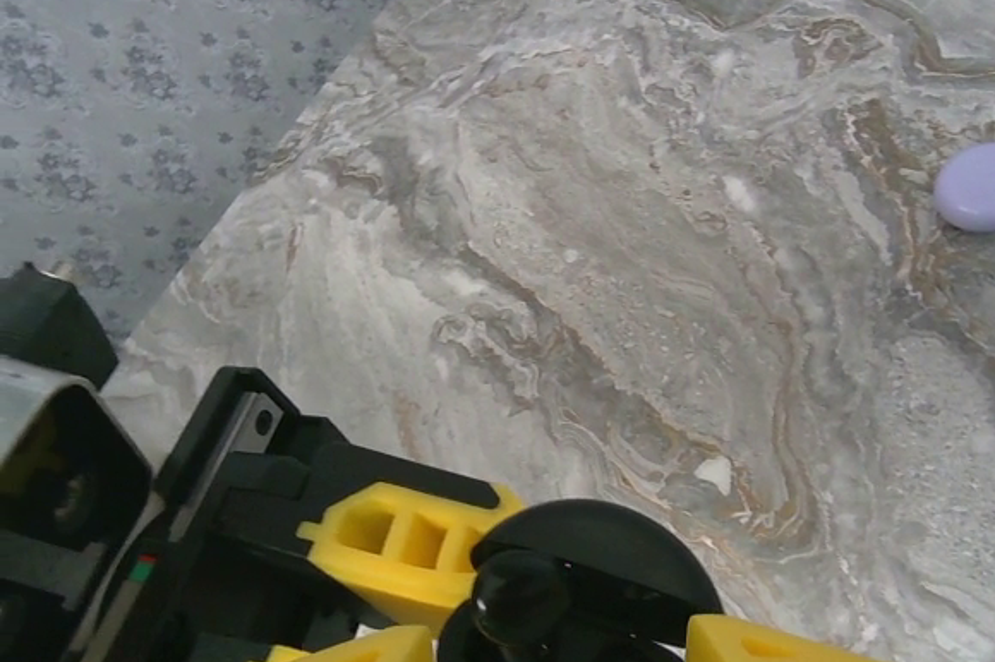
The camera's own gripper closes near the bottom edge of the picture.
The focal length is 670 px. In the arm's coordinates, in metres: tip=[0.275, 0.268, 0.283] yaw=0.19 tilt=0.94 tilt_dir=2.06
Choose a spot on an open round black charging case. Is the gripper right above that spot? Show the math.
Open round black charging case: at (590, 559)
Where the gripper would land: (605, 658)
Offset right in the image: about 0.001 m
Offset up in the image: about 0.015 m
Image right, in the arm's axes = (cos(yaw), sin(yaw)) = (cos(0.19), sin(0.19)) = (0.982, 0.189)
Image up, in the arm's axes = (-sin(yaw), cos(yaw)) = (-0.189, 0.982)
Move = offset right * image right + offset up * image up = 0.001 * (0.982, 0.189) + 0.015 * (-0.189, 0.982) = (-0.002, 0.015) m
New position = tip + move = (0.275, 0.268) + (-0.002, 0.015) = (0.273, 0.283) m
Distance to move = sqrt((-0.002)^2 + 0.015^2) = 0.015 m
Lined up (within 0.02 m)? 0.015 < 0.02, so yes
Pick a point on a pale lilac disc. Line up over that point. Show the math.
Pale lilac disc: at (990, 184)
Where the gripper would land: (605, 658)
Offset right in the image: about 0.148 m
Offset up in the image: about 0.231 m
Image right, in the arm's axes = (cos(yaw), sin(yaw)) = (cos(0.19), sin(0.19)) = (0.982, 0.189)
Image up, in the arm's axes = (-sin(yaw), cos(yaw)) = (-0.189, 0.982)
Move = offset right * image right + offset up * image up = 0.148 * (0.982, 0.189) + 0.231 * (-0.189, 0.982) = (0.102, 0.255) m
New position = tip + move = (0.275, 0.268) + (0.102, 0.255) = (0.377, 0.523) m
Distance to move = sqrt(0.102^2 + 0.255^2) = 0.275 m
Already lined up (within 0.02 m)? 0.275 >= 0.02, so no
